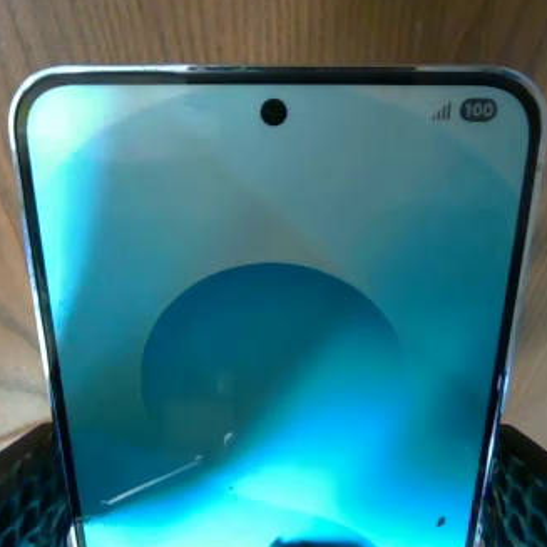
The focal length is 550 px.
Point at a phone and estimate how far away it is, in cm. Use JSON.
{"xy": [276, 213], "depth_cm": 7.4}
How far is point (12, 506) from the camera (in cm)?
7.6
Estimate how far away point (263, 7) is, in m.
0.172
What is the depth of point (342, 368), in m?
0.081
